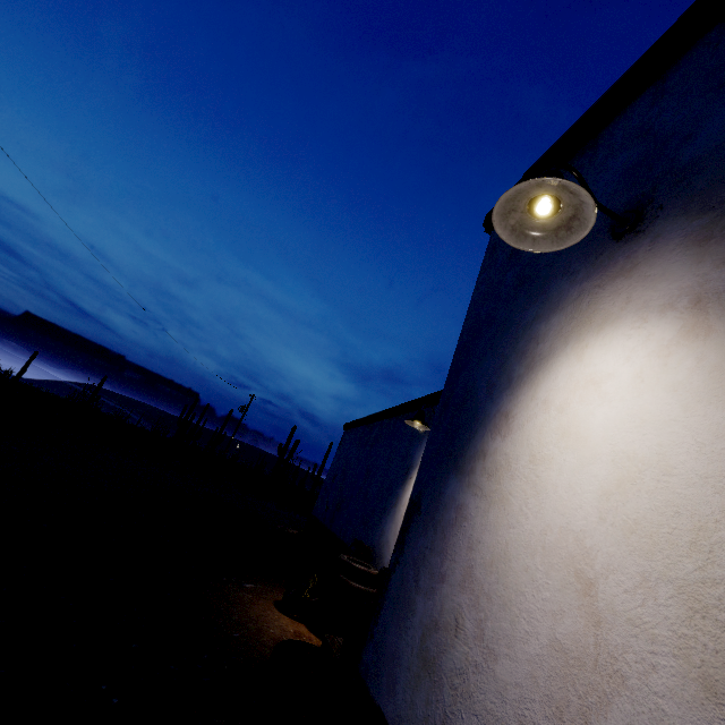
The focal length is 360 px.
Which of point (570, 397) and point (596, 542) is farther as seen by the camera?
point (570, 397)

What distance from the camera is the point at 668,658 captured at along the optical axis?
1.02 meters

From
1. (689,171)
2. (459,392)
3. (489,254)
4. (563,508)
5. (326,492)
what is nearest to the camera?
(563,508)

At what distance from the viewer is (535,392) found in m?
2.05

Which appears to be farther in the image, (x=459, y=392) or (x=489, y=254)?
(x=489, y=254)

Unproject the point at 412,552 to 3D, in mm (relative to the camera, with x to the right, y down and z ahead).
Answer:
(348, 1309, 2500)

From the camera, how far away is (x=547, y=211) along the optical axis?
5.85 feet

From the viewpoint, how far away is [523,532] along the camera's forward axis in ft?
5.53

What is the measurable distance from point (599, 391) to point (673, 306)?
1.45ft

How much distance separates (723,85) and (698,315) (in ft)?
4.36

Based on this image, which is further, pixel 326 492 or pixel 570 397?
pixel 326 492

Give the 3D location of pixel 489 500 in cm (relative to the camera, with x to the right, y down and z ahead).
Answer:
(71, 76, 201)

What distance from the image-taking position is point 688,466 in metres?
1.18

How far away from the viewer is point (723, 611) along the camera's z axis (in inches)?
37.8

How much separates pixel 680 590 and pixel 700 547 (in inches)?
5.5

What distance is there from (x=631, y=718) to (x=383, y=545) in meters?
6.07

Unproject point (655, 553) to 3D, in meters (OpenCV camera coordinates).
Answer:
(0.94, 0.61, 1.16)

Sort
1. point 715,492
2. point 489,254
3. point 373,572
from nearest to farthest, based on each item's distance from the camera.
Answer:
1. point 715,492
2. point 489,254
3. point 373,572

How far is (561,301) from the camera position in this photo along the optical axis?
2.20 metres

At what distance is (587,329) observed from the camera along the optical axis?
1.89 metres

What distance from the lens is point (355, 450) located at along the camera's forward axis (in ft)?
37.1

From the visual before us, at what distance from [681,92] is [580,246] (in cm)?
93

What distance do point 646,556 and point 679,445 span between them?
386mm
